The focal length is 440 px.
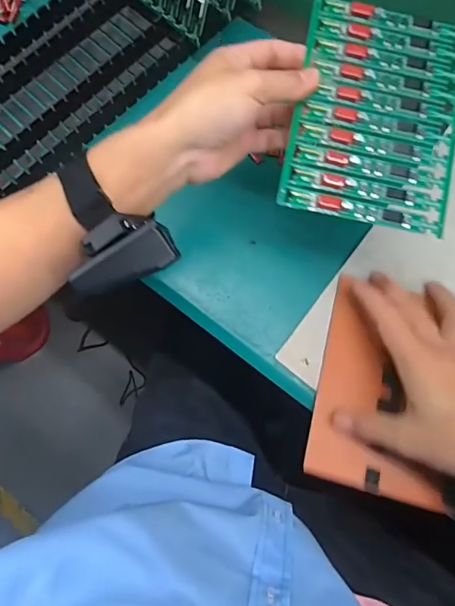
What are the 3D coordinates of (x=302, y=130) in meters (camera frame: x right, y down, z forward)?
(0.054, -0.127, 0.317)

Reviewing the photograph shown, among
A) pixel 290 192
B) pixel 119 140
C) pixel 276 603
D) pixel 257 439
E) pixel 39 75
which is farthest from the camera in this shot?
pixel 257 439

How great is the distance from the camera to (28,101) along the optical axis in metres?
0.432

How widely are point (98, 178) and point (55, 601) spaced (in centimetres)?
24.4

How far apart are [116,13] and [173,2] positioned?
87 millimetres

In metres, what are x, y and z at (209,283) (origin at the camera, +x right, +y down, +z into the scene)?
(-0.018, -0.021, 0.414)

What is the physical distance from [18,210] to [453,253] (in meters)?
0.382

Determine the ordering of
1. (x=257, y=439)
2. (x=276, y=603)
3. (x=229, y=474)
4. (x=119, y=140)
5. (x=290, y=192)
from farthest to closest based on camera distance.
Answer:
(x=257, y=439)
(x=229, y=474)
(x=276, y=603)
(x=290, y=192)
(x=119, y=140)

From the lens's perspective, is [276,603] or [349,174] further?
[276,603]

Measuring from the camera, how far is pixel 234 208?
0.429 m

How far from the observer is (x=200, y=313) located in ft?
1.338

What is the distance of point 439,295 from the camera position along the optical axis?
0.406 m

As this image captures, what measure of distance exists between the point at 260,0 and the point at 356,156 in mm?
243

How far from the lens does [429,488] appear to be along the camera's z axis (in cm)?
38.1

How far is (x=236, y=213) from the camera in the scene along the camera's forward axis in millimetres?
429

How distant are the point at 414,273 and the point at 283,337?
0.470ft

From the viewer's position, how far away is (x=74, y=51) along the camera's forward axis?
0.447m

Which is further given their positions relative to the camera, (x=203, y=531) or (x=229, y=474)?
(x=229, y=474)

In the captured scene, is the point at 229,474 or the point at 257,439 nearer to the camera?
the point at 229,474

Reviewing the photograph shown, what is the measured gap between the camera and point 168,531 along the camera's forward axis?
1.285 feet

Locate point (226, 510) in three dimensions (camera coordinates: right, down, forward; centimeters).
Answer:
(-0.3, 19.9, 45.5)

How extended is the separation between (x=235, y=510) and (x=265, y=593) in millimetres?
83

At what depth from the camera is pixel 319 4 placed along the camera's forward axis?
32.1 centimetres
